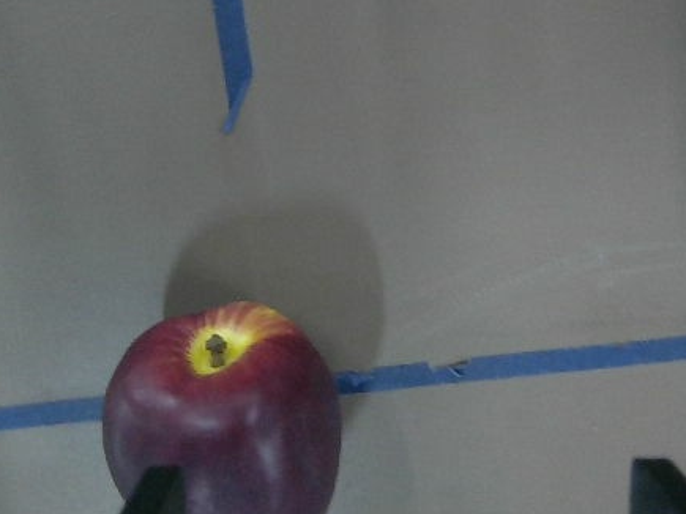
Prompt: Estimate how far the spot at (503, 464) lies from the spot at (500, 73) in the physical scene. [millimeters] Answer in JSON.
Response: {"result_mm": 149}

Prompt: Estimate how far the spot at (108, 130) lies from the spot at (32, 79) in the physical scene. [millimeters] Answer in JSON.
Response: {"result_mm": 30}

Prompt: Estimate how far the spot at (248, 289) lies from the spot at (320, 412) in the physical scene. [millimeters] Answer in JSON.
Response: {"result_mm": 60}

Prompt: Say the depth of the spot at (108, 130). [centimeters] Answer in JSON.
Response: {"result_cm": 25.1}

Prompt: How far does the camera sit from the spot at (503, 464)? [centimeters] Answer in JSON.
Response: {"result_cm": 28.9}

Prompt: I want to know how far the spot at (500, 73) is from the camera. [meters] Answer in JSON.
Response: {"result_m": 0.241}

